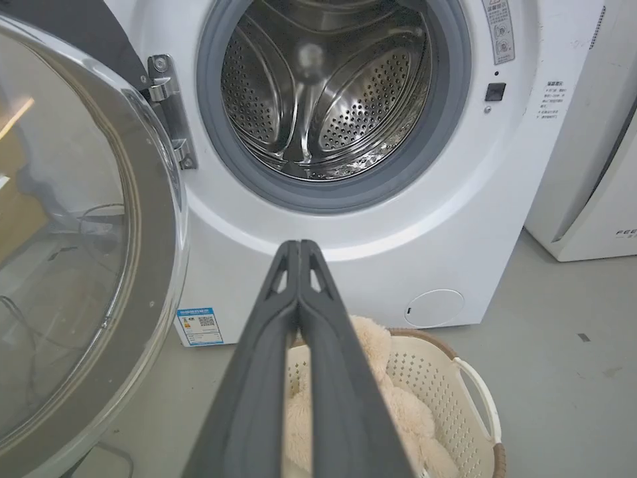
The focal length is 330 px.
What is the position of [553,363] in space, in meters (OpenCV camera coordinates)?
(0.455, 0.243, 0.633)

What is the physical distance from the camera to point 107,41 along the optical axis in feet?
0.871

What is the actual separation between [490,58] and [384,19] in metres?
0.319

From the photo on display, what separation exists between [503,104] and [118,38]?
1.479 feet

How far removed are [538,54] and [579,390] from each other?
0.581 metres

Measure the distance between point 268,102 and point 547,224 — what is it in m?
0.788

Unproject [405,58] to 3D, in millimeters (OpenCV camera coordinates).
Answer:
(179, -375, 658)

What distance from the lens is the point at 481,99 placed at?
41.7 cm

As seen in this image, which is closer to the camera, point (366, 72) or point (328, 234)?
point (328, 234)

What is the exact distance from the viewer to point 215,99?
38.9 cm

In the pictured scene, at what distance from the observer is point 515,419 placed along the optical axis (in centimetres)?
55.0

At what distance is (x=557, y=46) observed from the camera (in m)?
0.366

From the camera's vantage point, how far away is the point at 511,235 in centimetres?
53.5

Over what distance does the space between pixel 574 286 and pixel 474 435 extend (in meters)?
0.581

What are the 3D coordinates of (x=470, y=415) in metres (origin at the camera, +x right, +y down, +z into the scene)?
(0.198, 0.233, 0.428)

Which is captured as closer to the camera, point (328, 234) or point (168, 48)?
point (168, 48)

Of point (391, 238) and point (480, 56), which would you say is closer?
point (480, 56)

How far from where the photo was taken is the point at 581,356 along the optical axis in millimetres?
641

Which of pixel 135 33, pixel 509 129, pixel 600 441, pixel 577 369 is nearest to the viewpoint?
pixel 135 33

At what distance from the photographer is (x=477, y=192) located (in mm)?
479

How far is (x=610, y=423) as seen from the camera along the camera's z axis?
1.759 feet

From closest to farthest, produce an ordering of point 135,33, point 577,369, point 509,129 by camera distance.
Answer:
point 135,33 → point 509,129 → point 577,369

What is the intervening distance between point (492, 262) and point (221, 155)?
48.1cm
